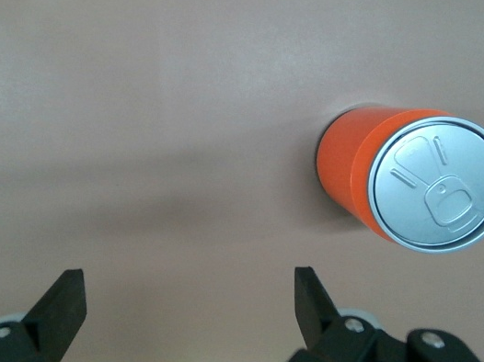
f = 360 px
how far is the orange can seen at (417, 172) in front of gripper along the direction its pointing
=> 252 mm
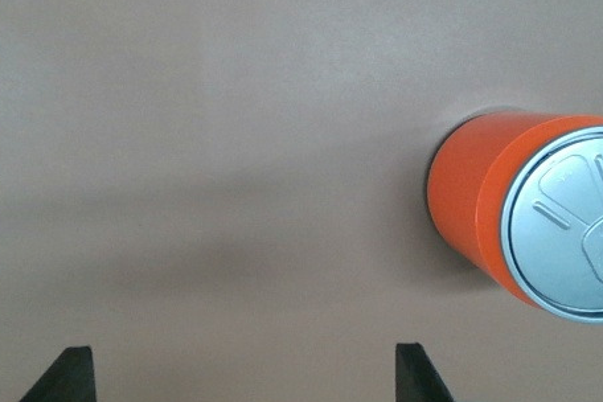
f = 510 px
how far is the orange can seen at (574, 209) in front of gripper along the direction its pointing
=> 251 mm
